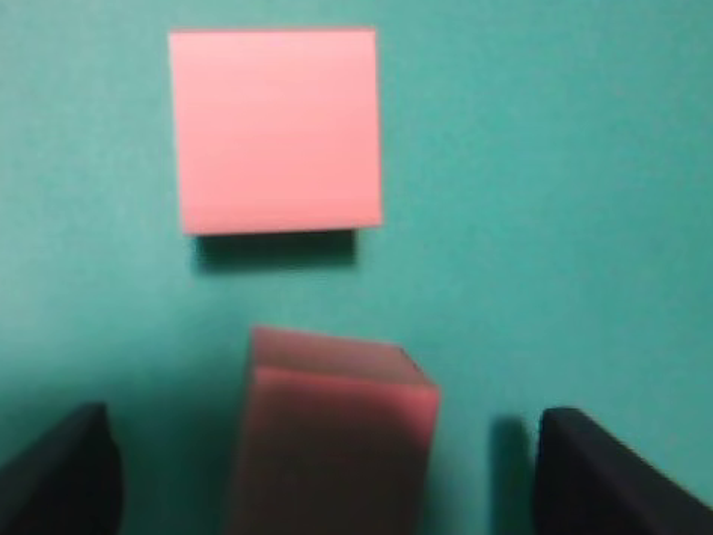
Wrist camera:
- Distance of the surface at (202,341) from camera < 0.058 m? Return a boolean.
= false
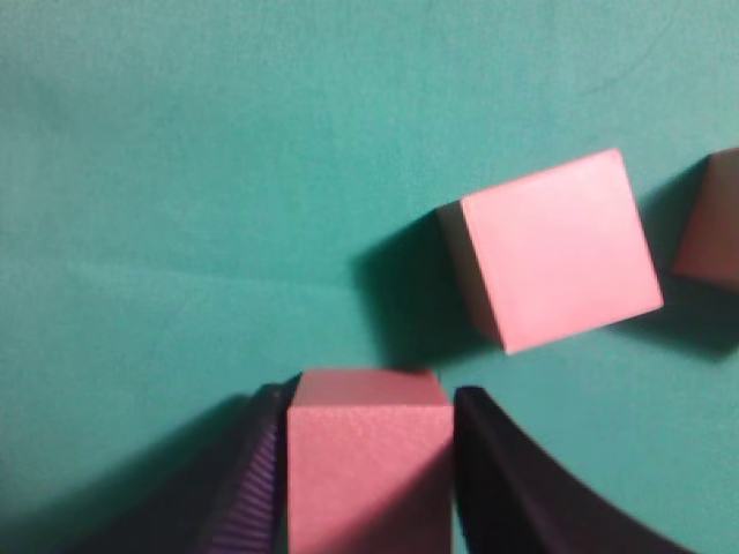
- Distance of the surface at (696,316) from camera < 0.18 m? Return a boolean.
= true
